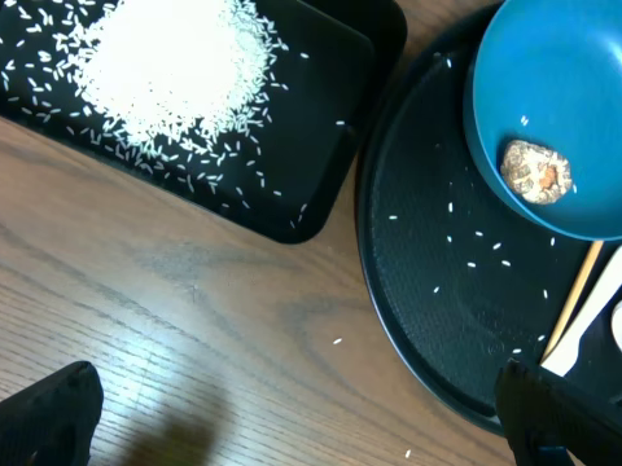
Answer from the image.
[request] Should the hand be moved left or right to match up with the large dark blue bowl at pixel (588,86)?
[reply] Right.
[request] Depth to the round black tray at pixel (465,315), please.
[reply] 0.334 meters.
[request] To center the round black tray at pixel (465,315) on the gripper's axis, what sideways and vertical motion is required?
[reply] Right by 0.132 meters, then down by 0.133 meters.
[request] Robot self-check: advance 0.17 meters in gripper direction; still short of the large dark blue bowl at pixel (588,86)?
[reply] Yes.
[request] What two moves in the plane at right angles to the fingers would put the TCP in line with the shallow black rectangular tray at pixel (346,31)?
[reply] Right by 0.035 meters, then up by 0.070 meters.
